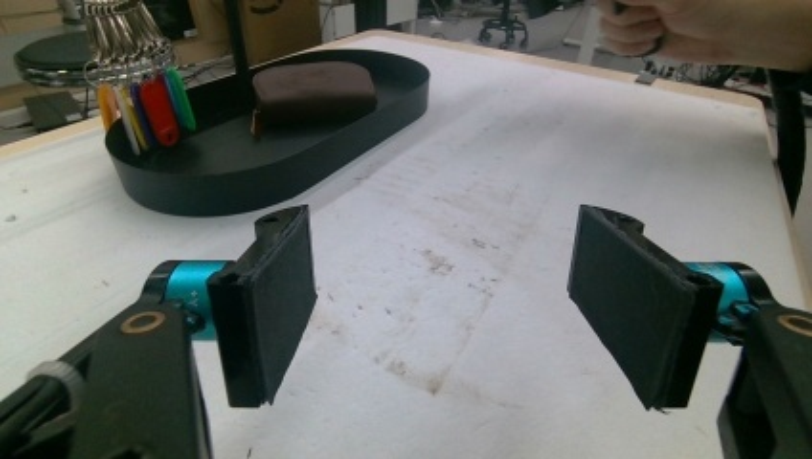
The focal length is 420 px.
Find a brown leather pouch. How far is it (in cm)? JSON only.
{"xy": [315, 92], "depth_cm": 35.9}
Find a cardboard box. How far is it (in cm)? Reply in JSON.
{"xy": [280, 21], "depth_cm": 235.2}
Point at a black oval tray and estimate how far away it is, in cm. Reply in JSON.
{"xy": [232, 176], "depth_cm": 24.4}
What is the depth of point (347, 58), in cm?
45.5
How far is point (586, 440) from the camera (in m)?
0.152
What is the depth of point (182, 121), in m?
0.316
